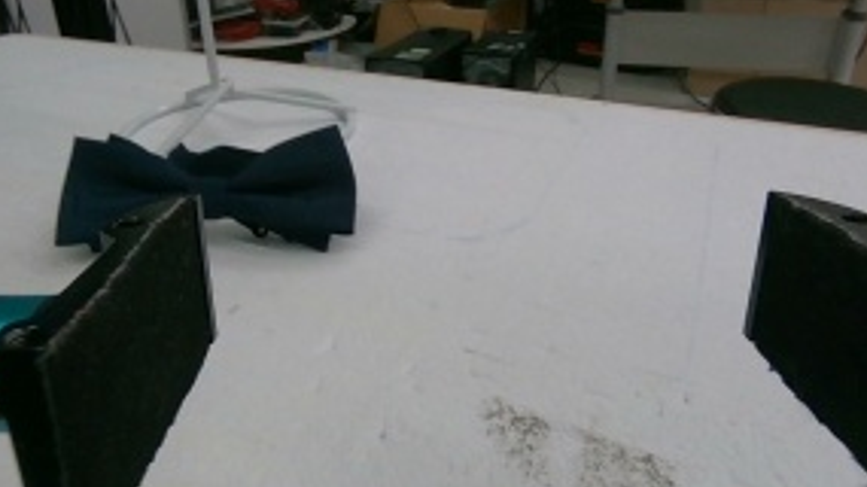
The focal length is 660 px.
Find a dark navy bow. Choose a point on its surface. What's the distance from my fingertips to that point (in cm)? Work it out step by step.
Where the fingertips would meet: pixel (462, 242), depth: about 11.2 cm
Dark navy bow: pixel (284, 190), depth: about 27.2 cm
Forward = object depth - fingertip depth = 27.2 - 11.2 = 16.0 cm
Right of the fingertips: about -6.0 cm
Down from the fingertips: about -1.2 cm
Distance = sqrt(forward^2 + right^2 + down^2) = sqrt(16.0^2 + (-6.0)^2 + (-1.2)^2) = 17.1 cm
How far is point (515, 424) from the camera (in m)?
0.18
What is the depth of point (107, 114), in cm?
43.2
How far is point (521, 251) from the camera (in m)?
0.27
